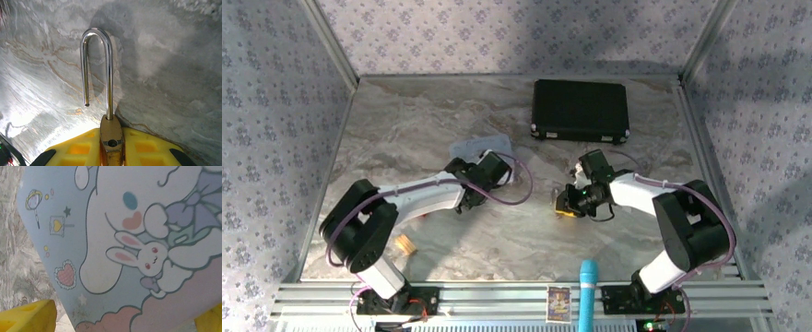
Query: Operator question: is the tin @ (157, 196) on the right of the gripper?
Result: Yes
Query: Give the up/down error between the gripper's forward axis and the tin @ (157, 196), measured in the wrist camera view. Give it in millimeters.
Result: up: 56
